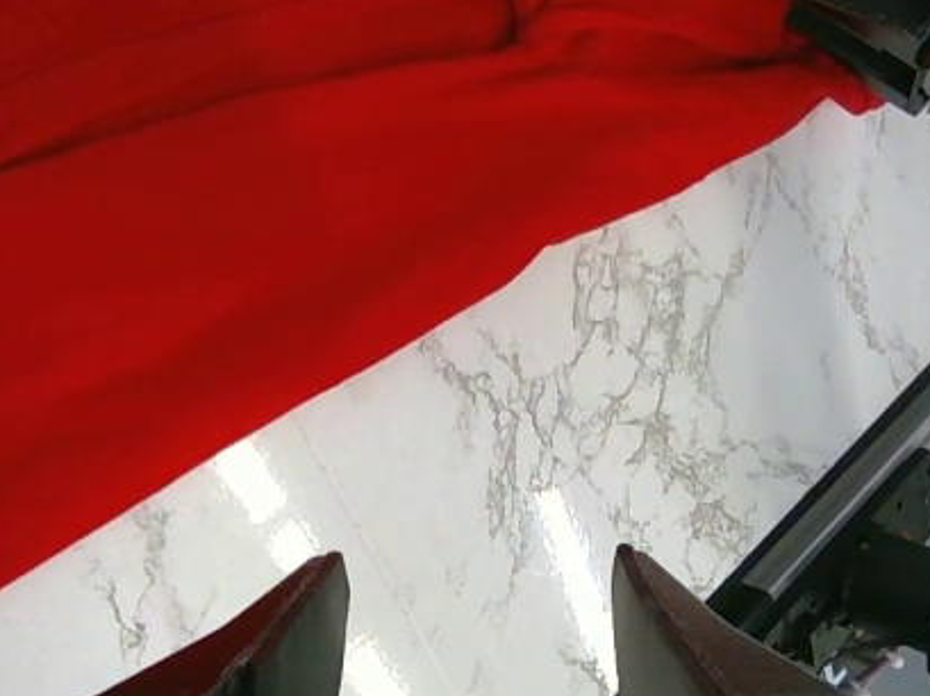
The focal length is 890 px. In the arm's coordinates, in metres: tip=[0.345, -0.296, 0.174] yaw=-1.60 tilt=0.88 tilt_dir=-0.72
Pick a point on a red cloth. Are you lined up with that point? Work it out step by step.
Red cloth: at (110, 176)
Spot straight below the gripper: (168, 416)
Offset right in the image ≈ -0.011 m
Offset up in the image ≈ 0.070 m
Image right, in the arm's axes = (cos(yaw), sin(yaw)) = (cos(-1.60), sin(-1.60)) = (-0.029, -1.000)
Image up, in the arm's axes = (-sin(yaw), cos(yaw)) = (1.000, -0.029)
Move = offset right × image right + offset up × image up = -0.011 × (-0.029, -1.000) + 0.070 × (1.000, -0.029) = (0.070, 0.009) m
Target = tip + move = (0.345, -0.296) + (0.070, 0.009) = (0.415, -0.287) m
Length of the move = √(0.070² + 0.009²) = 0.071 m
Lined up (within 0.02 m)? 0.071 ≥ 0.02, so no
